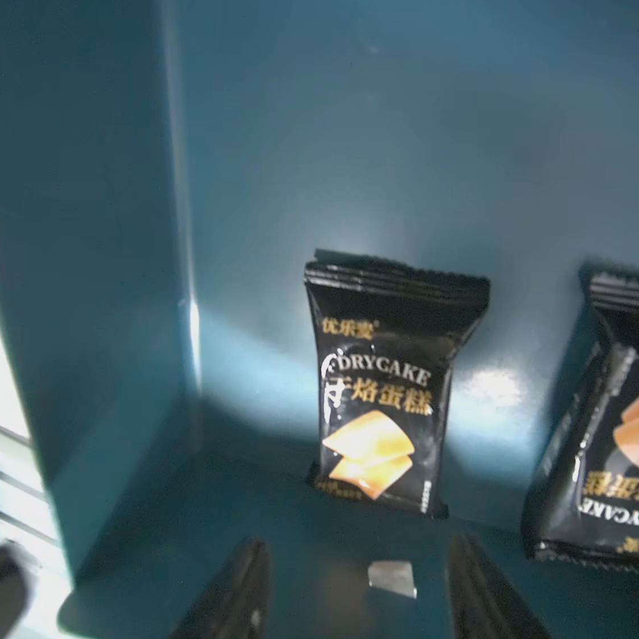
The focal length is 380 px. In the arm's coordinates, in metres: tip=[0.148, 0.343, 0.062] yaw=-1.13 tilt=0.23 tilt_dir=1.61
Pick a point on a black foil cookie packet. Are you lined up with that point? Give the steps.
Black foil cookie packet: pixel (384, 387)
Spot straight below the gripper: (398, 444)
Offset right in the picture ≈ -0.005 m
Offset up in the picture ≈ 0.019 m
Picture right, in the arm's axes = (cos(yaw), sin(yaw)) = (cos(-1.13), sin(-1.13)) = (0.427, -0.904)
Picture up, in the arm's axes = (-sin(yaw), cos(yaw)) = (0.904, 0.427)
Move = offset right · picture right + offset up · picture up = -0.005 · (0.427, -0.904) + 0.019 · (0.904, 0.427) = (0.015, 0.013) m
Target = tip + move = (0.148, 0.343) + (0.015, 0.013) = (0.163, 0.356) m
Distance to move = √(0.015² + 0.013²) = 0.01985 m
Lined up (within 0.02 m)? 0.01985 < 0.02, so yes
